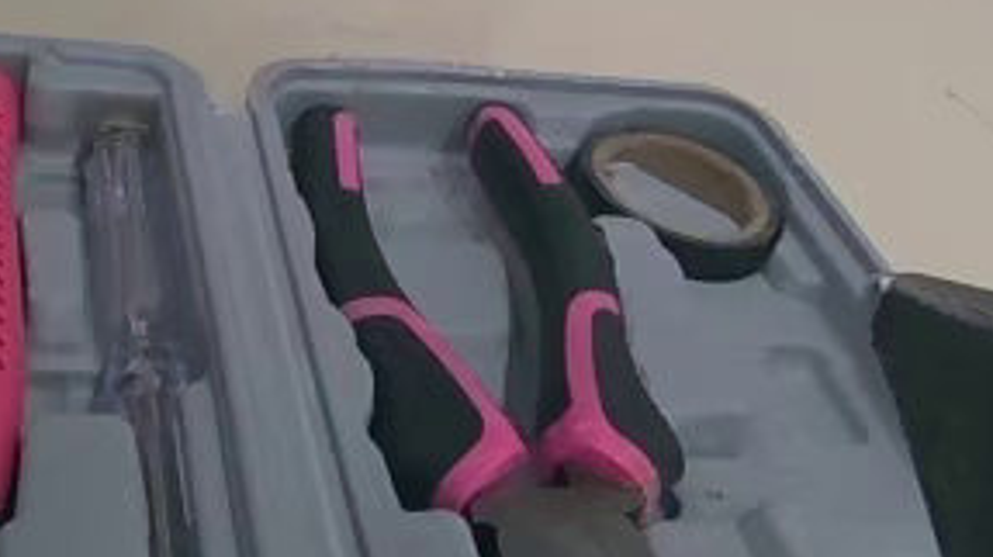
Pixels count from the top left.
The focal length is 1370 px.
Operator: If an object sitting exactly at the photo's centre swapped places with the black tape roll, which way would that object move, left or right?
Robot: Right
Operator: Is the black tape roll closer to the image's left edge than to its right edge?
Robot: No
